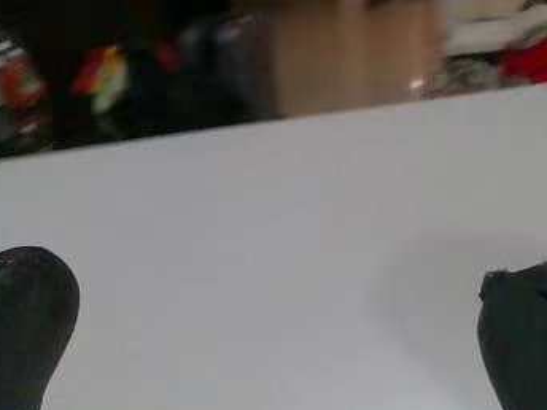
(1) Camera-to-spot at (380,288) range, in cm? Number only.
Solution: 37.6
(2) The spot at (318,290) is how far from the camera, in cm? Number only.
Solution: 38.1
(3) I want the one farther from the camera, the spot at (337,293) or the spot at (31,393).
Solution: spot at (337,293)
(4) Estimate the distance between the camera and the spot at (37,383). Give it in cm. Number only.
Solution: 8.4
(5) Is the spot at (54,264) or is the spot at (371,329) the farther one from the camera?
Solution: spot at (371,329)
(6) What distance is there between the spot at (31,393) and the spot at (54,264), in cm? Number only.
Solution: 2.0
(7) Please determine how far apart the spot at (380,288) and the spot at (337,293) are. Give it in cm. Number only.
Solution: 2.4
